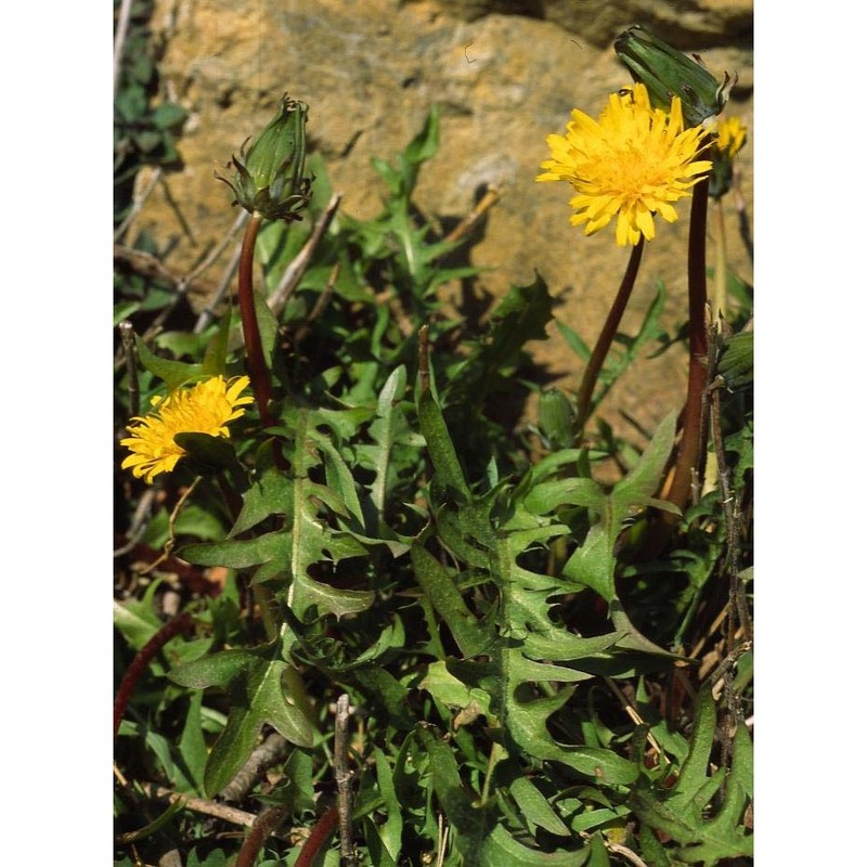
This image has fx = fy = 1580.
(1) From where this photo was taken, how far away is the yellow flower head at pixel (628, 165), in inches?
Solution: It's roughly 12.8 inches from the lens.
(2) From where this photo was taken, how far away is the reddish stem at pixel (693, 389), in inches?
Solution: It's roughly 13.7 inches from the lens.
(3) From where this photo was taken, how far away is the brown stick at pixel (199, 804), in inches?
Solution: It's roughly 14.0 inches from the lens.
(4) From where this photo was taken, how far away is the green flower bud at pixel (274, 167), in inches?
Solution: It's roughly 13.0 inches from the lens.
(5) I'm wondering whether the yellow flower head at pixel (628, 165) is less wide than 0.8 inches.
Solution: no
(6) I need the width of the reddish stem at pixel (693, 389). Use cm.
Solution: 0.4 centimetres or so.
